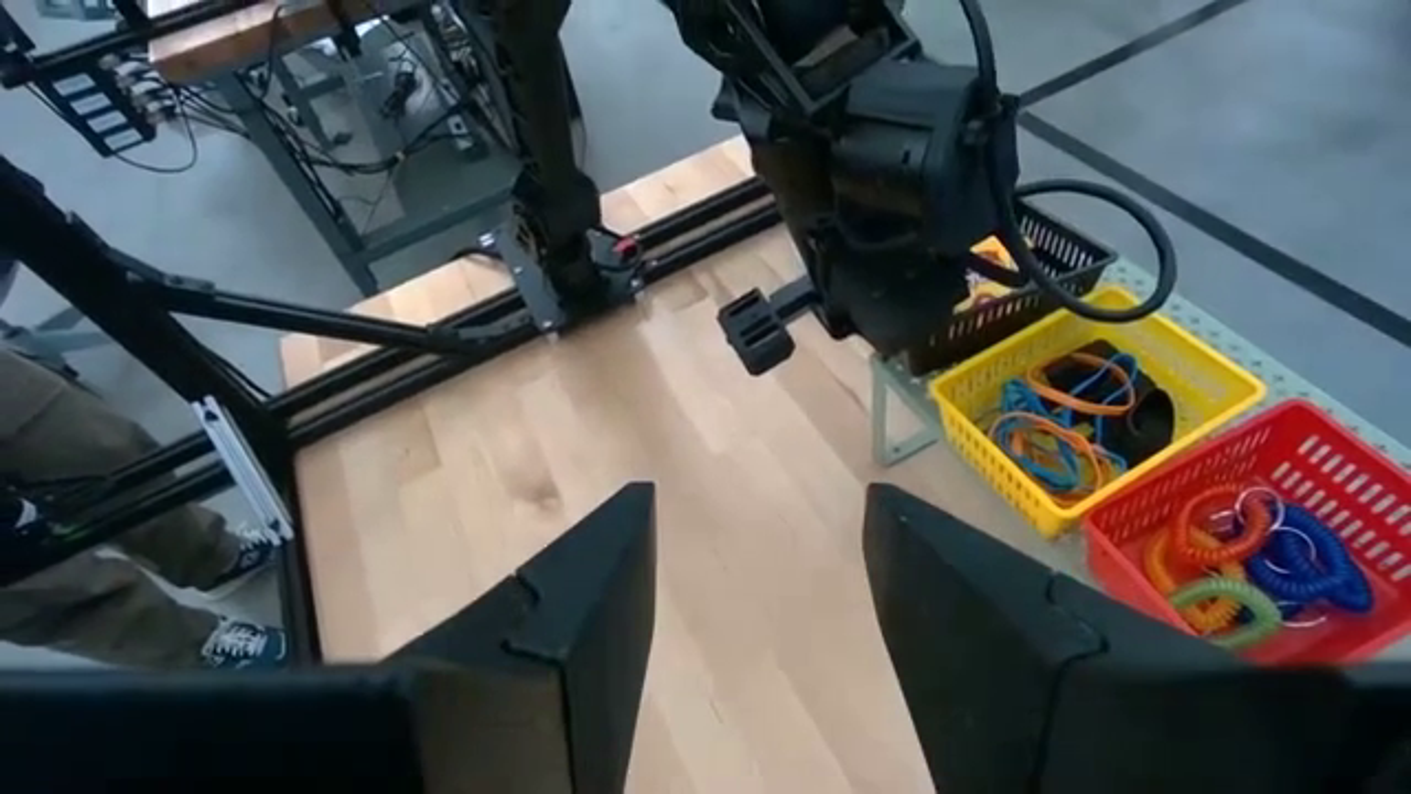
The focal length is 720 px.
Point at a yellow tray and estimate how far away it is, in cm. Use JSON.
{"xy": [1213, 389], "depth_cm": 43.3}
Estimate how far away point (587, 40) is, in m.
2.842
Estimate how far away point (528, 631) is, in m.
0.062
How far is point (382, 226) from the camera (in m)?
2.062
